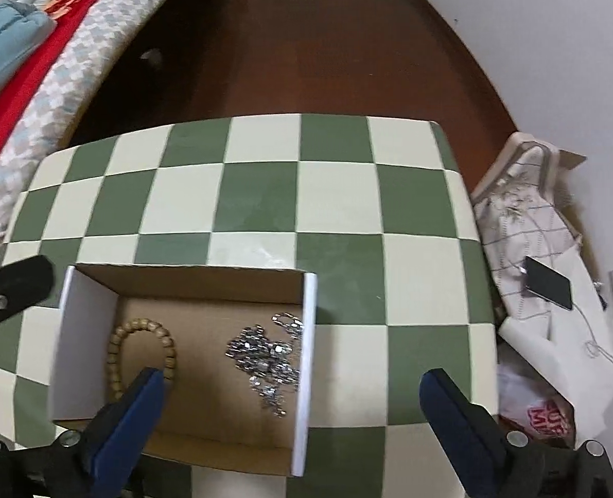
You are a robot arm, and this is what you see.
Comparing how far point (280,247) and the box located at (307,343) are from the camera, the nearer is the box located at (307,343).
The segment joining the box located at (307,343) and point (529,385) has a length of 60 centimeters.
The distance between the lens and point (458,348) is 23 centimeters.
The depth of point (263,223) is 28 centimeters.
